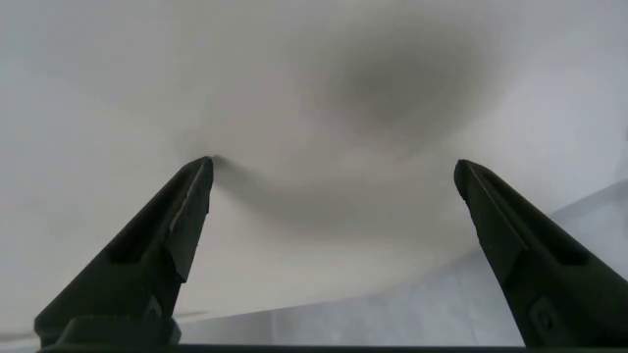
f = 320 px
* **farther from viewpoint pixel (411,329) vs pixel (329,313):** Pixel (329,313).
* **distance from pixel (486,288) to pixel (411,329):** 18.8 centimeters.
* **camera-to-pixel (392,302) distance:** 74.2 centimeters.
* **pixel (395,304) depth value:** 73.5 centimeters.
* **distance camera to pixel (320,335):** 85.6 centimeters.
